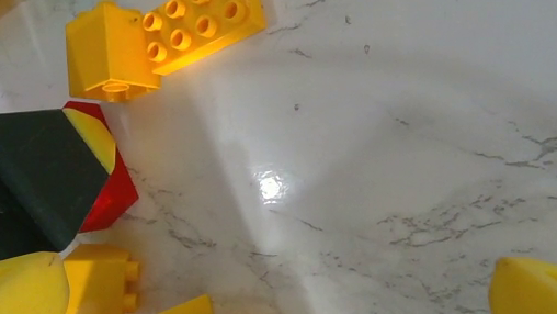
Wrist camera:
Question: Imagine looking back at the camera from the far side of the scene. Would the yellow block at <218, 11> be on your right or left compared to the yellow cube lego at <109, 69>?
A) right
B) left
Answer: B

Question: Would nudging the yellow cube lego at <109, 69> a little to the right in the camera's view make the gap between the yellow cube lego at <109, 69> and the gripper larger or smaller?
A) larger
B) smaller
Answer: B

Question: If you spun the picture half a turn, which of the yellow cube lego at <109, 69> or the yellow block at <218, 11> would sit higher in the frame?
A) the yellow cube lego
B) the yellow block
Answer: A

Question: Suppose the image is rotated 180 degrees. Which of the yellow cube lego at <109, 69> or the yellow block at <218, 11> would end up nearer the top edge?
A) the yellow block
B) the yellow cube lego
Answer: B

